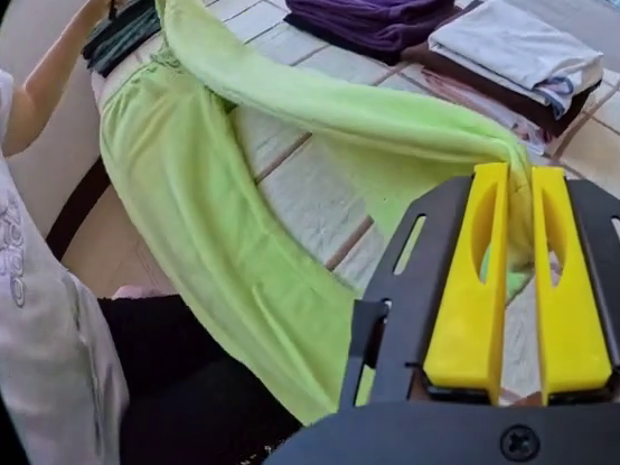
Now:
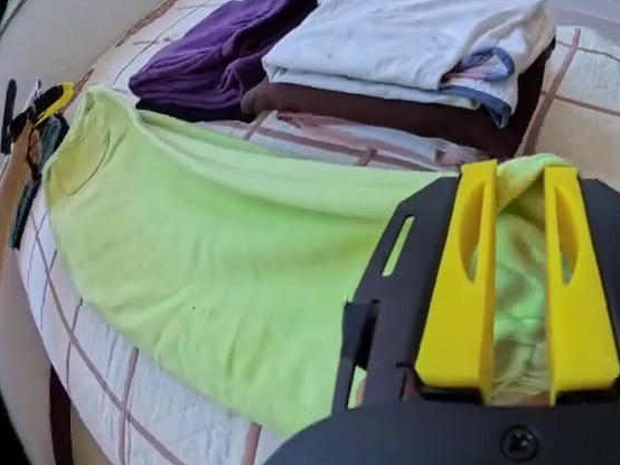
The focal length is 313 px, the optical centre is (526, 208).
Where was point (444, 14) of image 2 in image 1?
[542, 48]
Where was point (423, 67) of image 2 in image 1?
[527, 76]
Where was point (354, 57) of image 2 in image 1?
[489, 57]
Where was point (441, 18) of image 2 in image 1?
[540, 50]
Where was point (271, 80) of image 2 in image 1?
[430, 48]
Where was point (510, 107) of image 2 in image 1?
[564, 110]
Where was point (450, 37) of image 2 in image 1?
[544, 64]
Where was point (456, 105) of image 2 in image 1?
[536, 100]
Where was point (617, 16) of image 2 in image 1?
out of view
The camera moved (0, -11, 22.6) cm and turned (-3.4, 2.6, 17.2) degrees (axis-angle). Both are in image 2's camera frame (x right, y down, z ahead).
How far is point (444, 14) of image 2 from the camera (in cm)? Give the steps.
Match in image 1: (542, 48)
Lens distortion: too large to triangulate
Depth by eye ≈ 28.7 cm
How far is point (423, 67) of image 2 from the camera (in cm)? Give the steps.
Match in image 1: (527, 76)
Lens distortion: too large to triangulate
Depth by eye ≈ 24.2 cm
